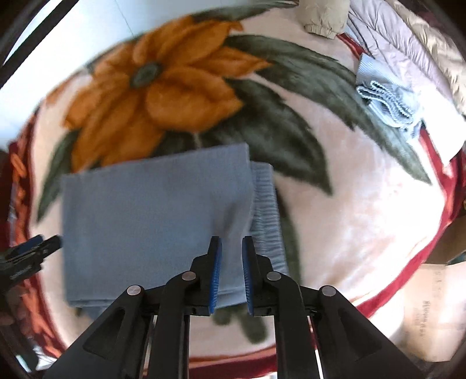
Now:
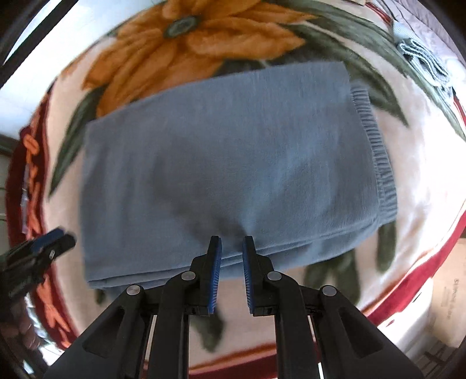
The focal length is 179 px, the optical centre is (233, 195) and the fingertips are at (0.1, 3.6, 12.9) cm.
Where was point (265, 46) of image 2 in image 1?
[202, 113]
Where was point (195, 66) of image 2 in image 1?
[143, 135]
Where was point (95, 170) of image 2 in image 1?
[71, 222]
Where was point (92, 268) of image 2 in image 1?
[72, 291]
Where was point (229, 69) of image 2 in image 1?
[166, 145]
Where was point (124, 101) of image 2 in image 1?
[92, 156]
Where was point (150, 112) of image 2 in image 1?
[108, 182]
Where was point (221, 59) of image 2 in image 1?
[162, 130]
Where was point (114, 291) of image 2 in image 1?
[90, 310]
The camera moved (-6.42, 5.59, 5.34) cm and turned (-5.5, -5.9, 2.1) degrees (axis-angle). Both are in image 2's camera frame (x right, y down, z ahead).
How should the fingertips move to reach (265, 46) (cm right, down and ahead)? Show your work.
In image 1: (202, 113)
Lens distortion: too large to triangulate
Depth ≈ 16.5 cm
Right of the camera ≈ 4.0 cm
Down from the camera ≈ -18.8 cm
From the fingertips = (right, down, depth) - fingertips = (4.0, -18.8, 16.5) - (0.1, 3.6, 12.9) = (3.9, -22.4, 3.6) cm
If I closed now, would that point be between the fingertips? no
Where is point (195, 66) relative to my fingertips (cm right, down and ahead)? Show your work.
In image 1: (143, 135)
Lens distortion: too large to triangulate
Depth ≈ 18.0 cm
Right of the camera ≈ -4.7 cm
Down from the camera ≈ -16.4 cm
From the fingertips = (right, down, depth) - fingertips = (-4.7, -16.4, 18.0) - (0.1, 3.6, 12.9) = (-4.8, -20.0, 5.1) cm
If I closed now, would that point be between the fingertips? no
